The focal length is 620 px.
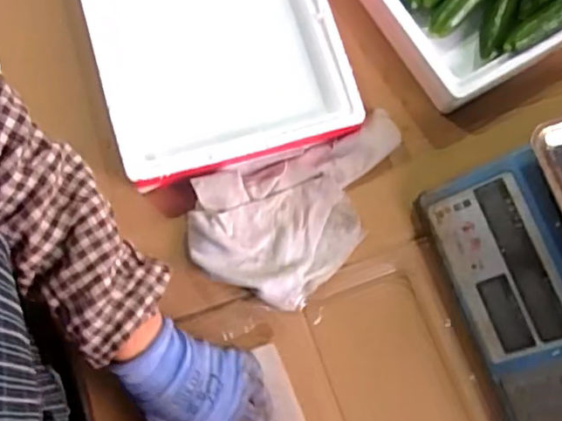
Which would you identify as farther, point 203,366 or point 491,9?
point 491,9

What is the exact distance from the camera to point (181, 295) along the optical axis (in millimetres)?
612

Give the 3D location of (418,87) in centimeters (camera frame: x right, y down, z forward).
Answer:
(14.6, -13.2, 68.7)

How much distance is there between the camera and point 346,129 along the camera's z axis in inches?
25.07

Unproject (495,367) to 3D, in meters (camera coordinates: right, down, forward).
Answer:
(0.201, 0.150, 0.597)

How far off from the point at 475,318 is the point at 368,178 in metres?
0.18

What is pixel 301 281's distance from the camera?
24.05 inches

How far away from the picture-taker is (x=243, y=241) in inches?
23.90

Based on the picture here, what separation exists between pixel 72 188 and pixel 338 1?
399mm

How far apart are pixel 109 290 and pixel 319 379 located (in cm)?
24.5

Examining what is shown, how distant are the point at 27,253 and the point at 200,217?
195 mm

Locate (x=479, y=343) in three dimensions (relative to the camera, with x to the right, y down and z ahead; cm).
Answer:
(18.9, 13.0, 60.6)

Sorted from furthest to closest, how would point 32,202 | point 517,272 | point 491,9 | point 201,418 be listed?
point 491,9 → point 517,272 → point 201,418 → point 32,202

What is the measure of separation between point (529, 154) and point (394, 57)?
18.9 centimetres

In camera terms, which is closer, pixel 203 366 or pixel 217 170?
pixel 203 366

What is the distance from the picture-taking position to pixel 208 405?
0.50m

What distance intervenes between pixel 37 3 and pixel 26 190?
17.37 inches

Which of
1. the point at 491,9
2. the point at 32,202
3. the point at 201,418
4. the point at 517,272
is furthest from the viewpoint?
the point at 491,9

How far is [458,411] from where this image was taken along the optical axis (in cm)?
58.9

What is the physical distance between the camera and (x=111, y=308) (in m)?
0.46

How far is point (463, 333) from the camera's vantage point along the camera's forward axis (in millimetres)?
607

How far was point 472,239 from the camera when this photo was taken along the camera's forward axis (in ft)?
2.01

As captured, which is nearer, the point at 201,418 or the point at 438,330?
the point at 201,418
